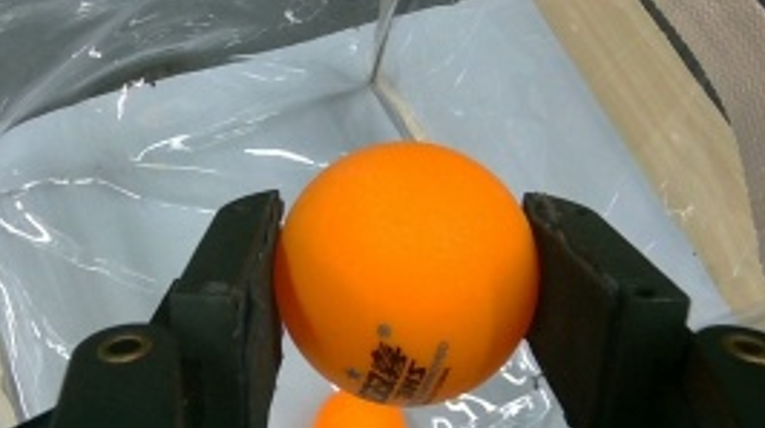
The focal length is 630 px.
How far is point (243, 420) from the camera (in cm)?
7.4
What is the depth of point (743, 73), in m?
0.20
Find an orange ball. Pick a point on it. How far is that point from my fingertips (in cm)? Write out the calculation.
Where the fingertips would meet: pixel (399, 242), depth: about 11.2 cm
Orange ball: pixel (406, 251), depth: about 7.9 cm
Forward = object depth - fingertip depth = 7.9 - 11.2 = -3.3 cm
Right of the fingertips: about -0.2 cm
Down from the fingertips: about -0.1 cm
Straight-line distance = sqrt(forward^2 + right^2 + down^2) = sqrt((-3.3)^2 + (-0.2)^2 + (-0.1)^2) = 3.3 cm
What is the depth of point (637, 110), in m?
0.39
